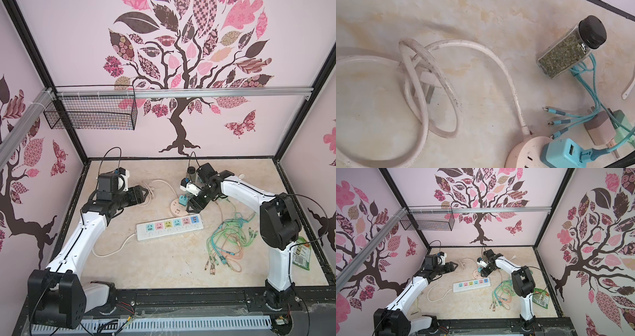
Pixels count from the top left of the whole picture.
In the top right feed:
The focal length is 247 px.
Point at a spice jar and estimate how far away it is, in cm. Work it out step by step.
Position in the image: (570, 51)
Endpoints: (563, 36), (583, 59)
Size in pixels = sqrt((583 - 563)^2 + (59 - 36)^2) = 30 px
Physical size: about 4.3 cm
Distance = focal length * physical size / size in pixels = 247 * 4.3 / 30 = 35.4 cm
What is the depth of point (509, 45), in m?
0.394
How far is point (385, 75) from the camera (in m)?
0.281
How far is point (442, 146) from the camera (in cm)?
29.4
